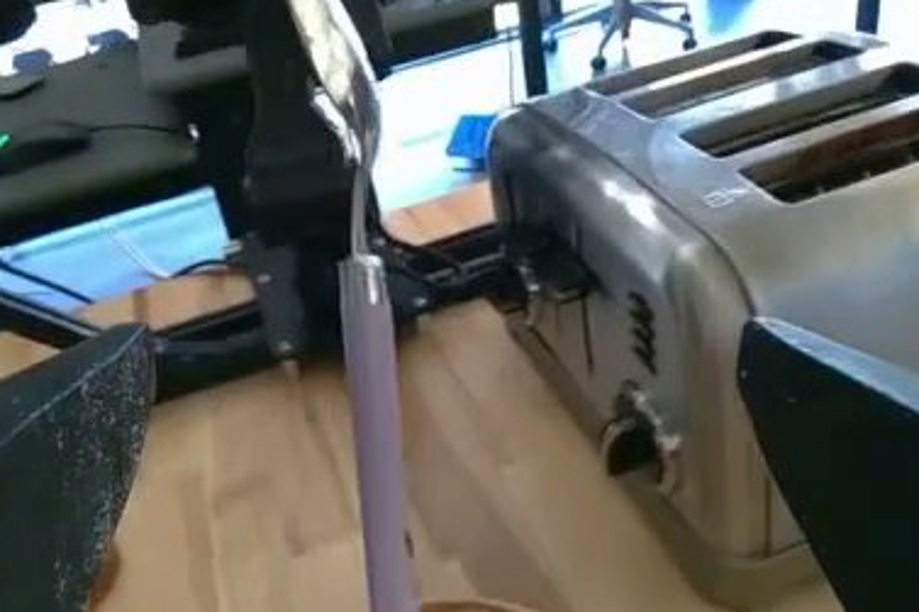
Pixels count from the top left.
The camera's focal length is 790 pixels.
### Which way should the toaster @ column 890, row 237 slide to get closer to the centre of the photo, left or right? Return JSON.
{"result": "left"}

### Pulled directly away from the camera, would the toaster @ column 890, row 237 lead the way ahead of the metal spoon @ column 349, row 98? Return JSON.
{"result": "yes"}

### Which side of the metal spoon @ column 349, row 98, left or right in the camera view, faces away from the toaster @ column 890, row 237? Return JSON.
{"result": "left"}

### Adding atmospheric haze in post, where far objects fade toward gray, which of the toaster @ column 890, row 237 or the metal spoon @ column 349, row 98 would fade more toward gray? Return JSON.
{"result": "the toaster"}

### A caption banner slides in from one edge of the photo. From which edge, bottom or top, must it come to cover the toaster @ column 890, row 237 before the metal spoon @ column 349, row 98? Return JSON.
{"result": "bottom"}

